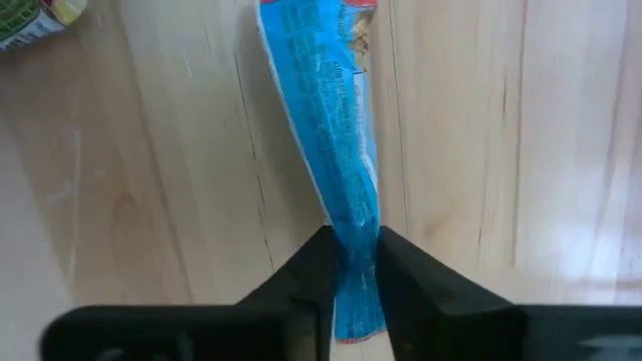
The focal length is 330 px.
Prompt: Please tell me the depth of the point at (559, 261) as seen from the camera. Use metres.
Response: approx. 0.18 metres

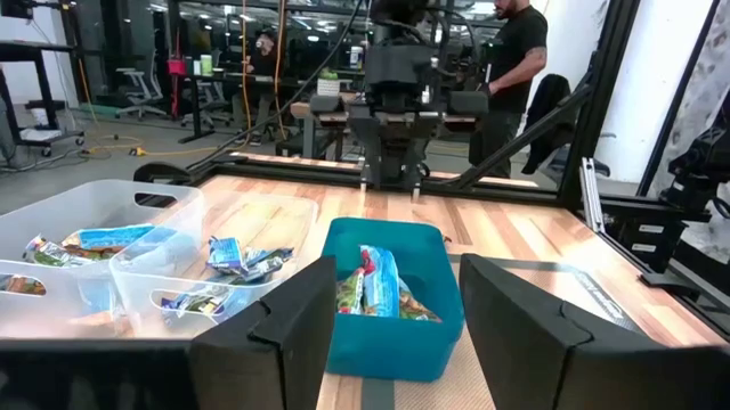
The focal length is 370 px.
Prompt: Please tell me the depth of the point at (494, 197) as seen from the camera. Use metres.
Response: approx. 0.76 metres

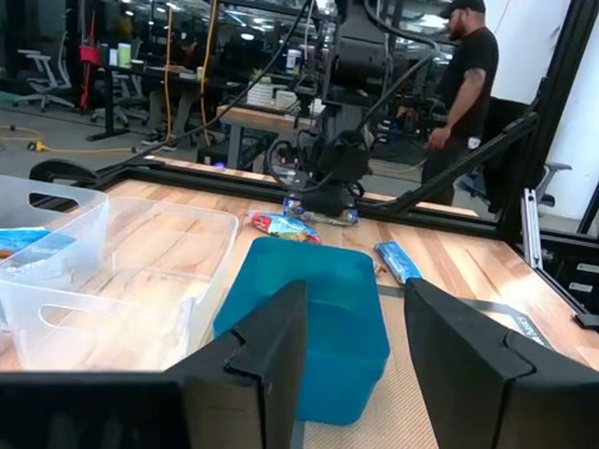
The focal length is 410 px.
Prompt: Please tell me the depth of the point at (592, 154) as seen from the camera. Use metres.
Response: approx. 3.01 metres

